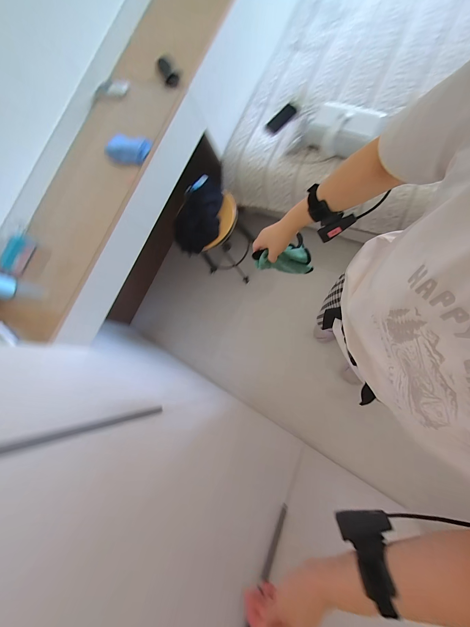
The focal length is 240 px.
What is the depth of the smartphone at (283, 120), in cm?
109.3
